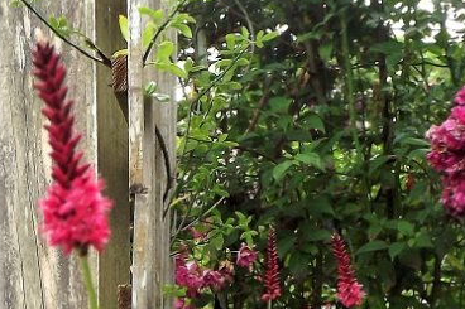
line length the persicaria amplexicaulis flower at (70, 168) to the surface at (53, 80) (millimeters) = 52
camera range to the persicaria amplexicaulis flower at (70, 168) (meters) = 0.774
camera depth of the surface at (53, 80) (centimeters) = 76.5
